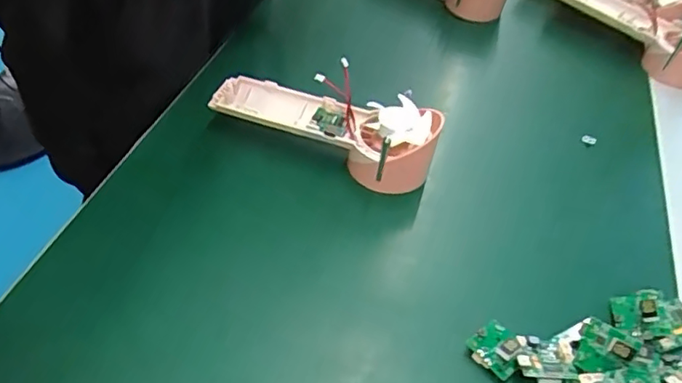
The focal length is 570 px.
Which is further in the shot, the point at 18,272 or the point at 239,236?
the point at 18,272

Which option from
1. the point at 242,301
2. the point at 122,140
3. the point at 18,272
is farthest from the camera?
the point at 18,272

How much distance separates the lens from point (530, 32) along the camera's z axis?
633 millimetres

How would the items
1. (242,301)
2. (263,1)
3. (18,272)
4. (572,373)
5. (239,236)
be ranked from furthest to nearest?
(18,272) → (263,1) → (239,236) → (242,301) → (572,373)

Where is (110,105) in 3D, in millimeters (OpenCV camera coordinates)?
(-179, -67, 435)

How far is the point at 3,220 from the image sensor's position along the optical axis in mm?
1464

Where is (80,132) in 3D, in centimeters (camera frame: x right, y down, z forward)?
(-22.2, -5.0, 47.5)

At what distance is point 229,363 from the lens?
331 mm

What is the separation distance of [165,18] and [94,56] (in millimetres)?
60

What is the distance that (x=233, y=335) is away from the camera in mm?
351

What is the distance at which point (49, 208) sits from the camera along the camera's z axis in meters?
1.495

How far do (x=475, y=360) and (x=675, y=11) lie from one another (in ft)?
1.574

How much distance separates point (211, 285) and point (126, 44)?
19.1 centimetres

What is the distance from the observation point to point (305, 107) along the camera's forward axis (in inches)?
17.65

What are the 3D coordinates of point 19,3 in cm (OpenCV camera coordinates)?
(-23.3, -13.6, 40.3)

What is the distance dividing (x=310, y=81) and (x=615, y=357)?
1.162 ft

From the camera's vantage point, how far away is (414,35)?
710 mm

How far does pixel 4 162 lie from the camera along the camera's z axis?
1.450 meters

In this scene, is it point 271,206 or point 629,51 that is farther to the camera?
point 629,51

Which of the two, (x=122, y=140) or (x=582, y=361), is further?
(x=122, y=140)

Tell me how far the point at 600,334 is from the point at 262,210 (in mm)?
233

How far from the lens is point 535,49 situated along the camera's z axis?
1.977 feet

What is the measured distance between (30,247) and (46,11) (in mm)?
1323
